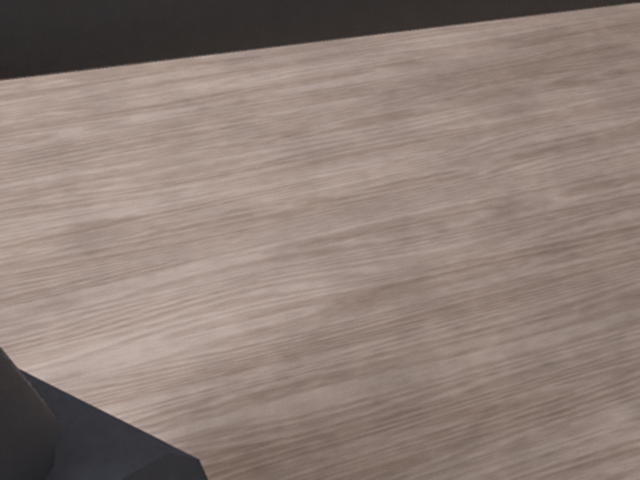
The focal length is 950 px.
Operator: How much distance separates the camera from point (223, 42)? (Unit: inches)
Robot: about 7.7 in
Operator: How much distance separates the camera from point (419, 6)? (Unit: inches)
Robot: about 8.5 in
Operator: How much distance separates the camera from point (503, 114)? (Unit: inches)
Robot: about 27.8 in
